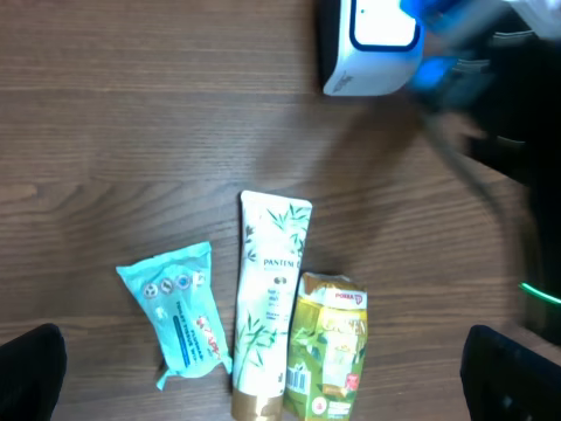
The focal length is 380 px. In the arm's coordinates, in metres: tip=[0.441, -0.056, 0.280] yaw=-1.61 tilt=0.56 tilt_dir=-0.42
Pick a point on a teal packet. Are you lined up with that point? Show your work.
Teal packet: at (168, 280)
Where the gripper would land: (191, 263)
Gap right in the picture ≈ -0.020 m
Gap up in the picture ≈ -0.014 m
Picture right, in the arm's axes = (cos(yaw), sin(yaw)) = (cos(-1.61), sin(-1.61)) = (-0.039, -0.999)
Picture up, in the arm's axes = (-sin(yaw), cos(yaw)) = (0.999, -0.039)
Move = gap right * picture right + gap up * picture up = -0.020 * (-0.039, -0.999) + (-0.014) * (0.999, -0.039) = (-0.013, 0.021) m
Target = tip + move = (0.441, -0.056) + (-0.013, 0.021) = (0.428, -0.035) m
Distance to move = sqrt((-0.013)^2 + 0.021^2) = 0.025 m
Lined up (within 0.02 m)? 0.025 >= 0.02, so no
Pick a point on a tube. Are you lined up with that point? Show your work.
Tube: at (275, 214)
Where the gripper would land: (191, 263)
Gap right in the picture ≈ 0.080 m
Gap up in the picture ≈ 0.048 m
Picture right, in the arm's axes = (cos(yaw), sin(yaw)) = (cos(-1.61), sin(-1.61)) = (-0.039, -0.999)
Picture up, in the arm's axes = (-sin(yaw), cos(yaw)) = (0.999, -0.039)
Move = gap right * picture right + gap up * picture up = 0.080 * (-0.039, -0.999) + 0.048 * (0.999, -0.039) = (0.045, -0.082) m
Target = tip + move = (0.441, -0.056) + (0.045, -0.082) = (0.486, -0.138) m
Distance to move = sqrt(0.045^2 + (-0.082)^2) = 0.094 m
Lined up (within 0.02 m)? 0.094 >= 0.02, so no
